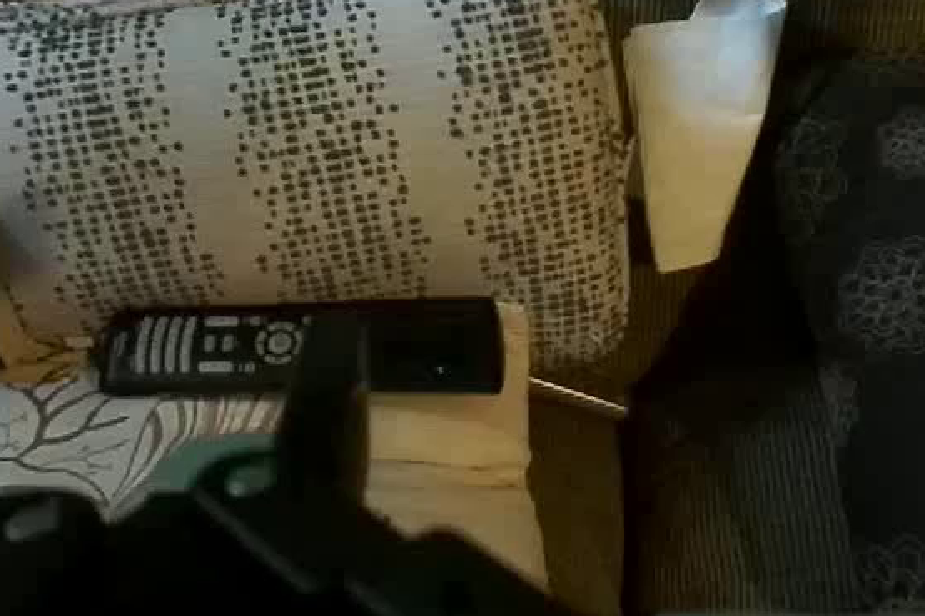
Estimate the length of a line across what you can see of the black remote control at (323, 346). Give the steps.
True size ≈ 23.5 cm
Edges: (94, 346), (503, 346)
Size in pixels = 503 − 94 = 409 px
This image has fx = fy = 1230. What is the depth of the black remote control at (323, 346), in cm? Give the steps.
Distance = focal length × true size ÷ size in pixels = 1230 × 23.5 ÷ 409 = 70.7 cm
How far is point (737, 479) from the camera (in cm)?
82.0
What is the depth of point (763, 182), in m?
0.853
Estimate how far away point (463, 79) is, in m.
0.675
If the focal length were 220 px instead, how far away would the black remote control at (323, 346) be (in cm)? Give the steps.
Distance = focal length × true size ÷ size in pixels = 220 × 23.5 ÷ 409 = 12.6 cm
